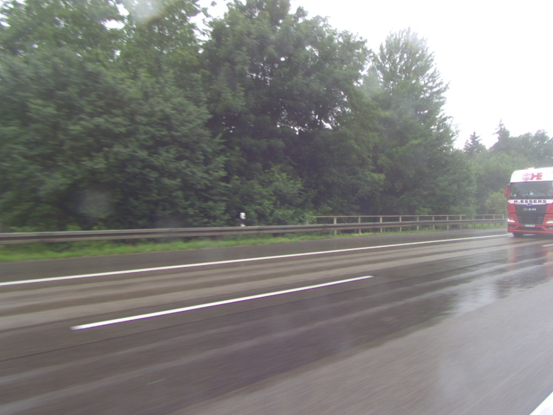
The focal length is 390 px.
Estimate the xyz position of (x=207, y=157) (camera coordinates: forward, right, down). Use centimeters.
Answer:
(2021, -356, -246)

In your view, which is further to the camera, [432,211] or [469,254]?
[432,211]

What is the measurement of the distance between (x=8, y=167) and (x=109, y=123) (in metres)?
3.55

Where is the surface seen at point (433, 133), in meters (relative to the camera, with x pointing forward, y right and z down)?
(32.59, 13.30, -6.04)

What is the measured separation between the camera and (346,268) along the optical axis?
928 centimetres

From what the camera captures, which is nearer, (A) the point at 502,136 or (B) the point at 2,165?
(B) the point at 2,165

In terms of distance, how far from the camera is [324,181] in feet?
84.7

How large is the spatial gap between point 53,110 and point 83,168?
2.58 m

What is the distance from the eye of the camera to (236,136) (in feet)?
71.8

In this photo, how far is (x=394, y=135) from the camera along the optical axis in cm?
3517

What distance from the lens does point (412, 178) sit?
108ft

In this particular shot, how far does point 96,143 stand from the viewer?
1723cm

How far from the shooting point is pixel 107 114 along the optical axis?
15.2 m

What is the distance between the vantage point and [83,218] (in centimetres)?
1595

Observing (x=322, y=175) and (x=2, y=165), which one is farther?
(x=322, y=175)

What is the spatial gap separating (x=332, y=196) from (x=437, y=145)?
13527 mm

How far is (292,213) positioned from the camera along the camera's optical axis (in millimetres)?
22033

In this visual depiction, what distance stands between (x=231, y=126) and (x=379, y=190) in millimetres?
15290

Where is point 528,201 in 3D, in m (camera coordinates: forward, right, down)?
(20.89, 13.74, -0.31)

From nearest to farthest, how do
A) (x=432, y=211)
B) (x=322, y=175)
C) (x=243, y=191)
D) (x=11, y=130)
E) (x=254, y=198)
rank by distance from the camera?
(x=11, y=130) < (x=254, y=198) < (x=243, y=191) < (x=322, y=175) < (x=432, y=211)

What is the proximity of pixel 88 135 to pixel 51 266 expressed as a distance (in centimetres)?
595

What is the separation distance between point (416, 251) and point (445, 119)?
2940 centimetres

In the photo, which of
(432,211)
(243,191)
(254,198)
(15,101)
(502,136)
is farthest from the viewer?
(502,136)
